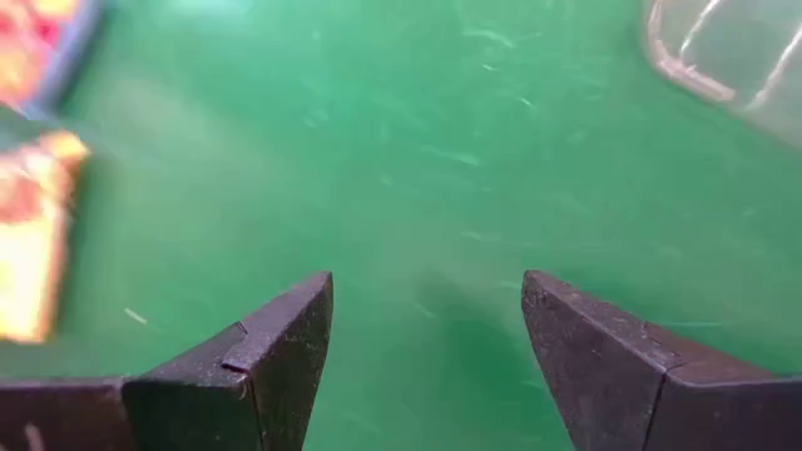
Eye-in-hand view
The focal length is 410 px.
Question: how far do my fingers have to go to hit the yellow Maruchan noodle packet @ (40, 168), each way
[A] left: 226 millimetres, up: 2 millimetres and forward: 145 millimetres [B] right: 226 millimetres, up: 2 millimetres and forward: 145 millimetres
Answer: A

